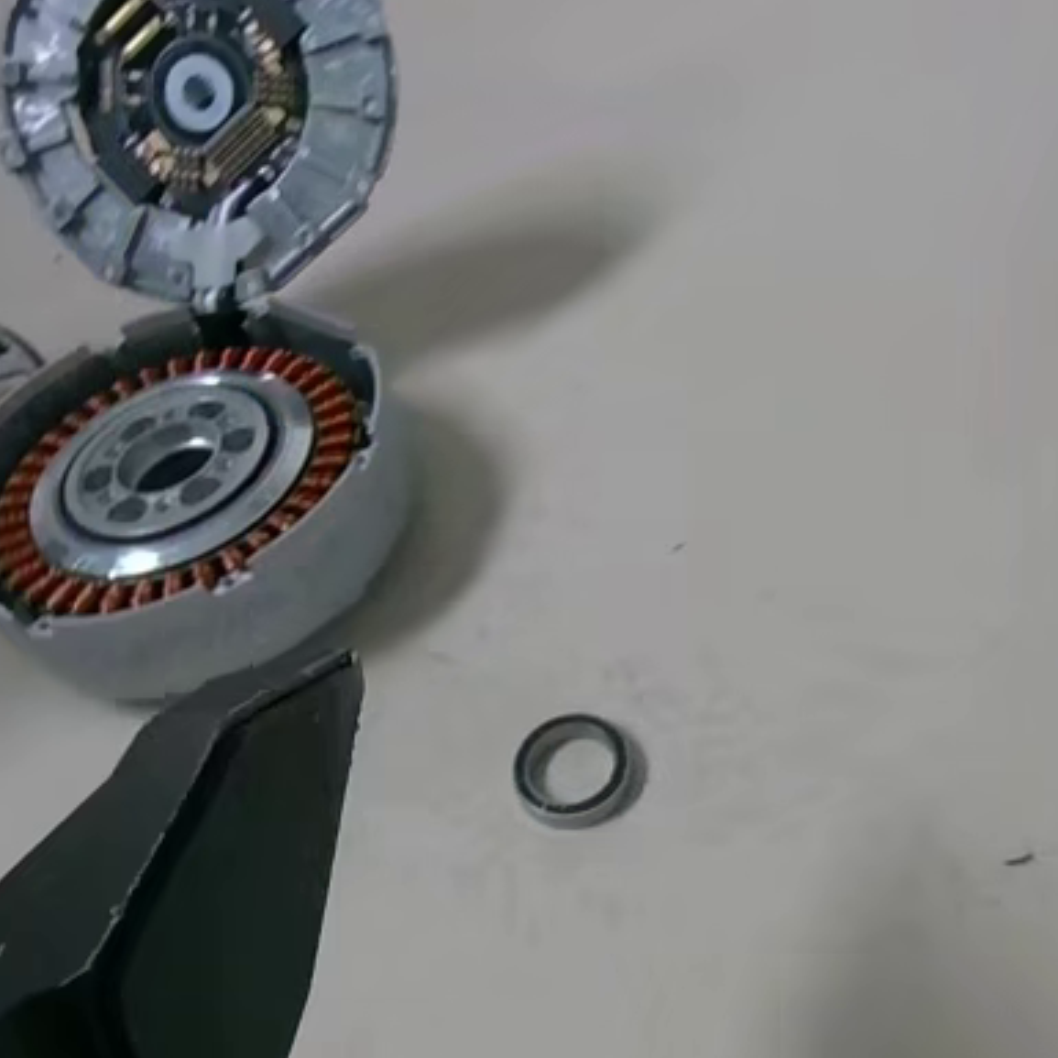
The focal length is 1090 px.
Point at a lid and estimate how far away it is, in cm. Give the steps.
Position in the image: (199, 78)
Endpoints: (4, 104), (394, 104)
Size in pixels = 394 − 4 = 390 px
Actual size ≈ 9.1 cm
Depth = focal length × actual size ÷ size in pixels = 1090 × 9.1 ÷ 390 = 25.4 cm
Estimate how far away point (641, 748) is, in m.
0.185
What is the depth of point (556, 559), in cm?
21.8
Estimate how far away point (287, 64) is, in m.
0.244
